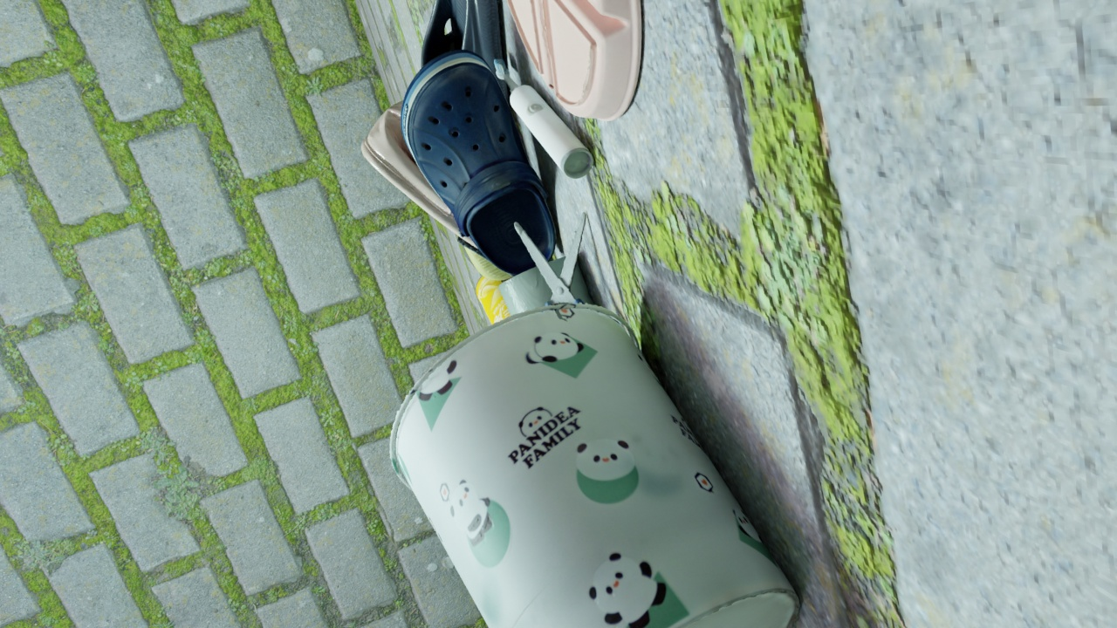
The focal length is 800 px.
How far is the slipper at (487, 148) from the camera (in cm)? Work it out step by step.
Opposite edges: (429, 62), (524, 271)
True size parallel to the image plane: about 22.4 cm
Apparent size = sqrt((524 - 429)^2 + (271 - 62)^2) = 230 px
Distance from the camera = focal length * true size / apparent size = 800 * 22.4 / 230 = 77.9 cm
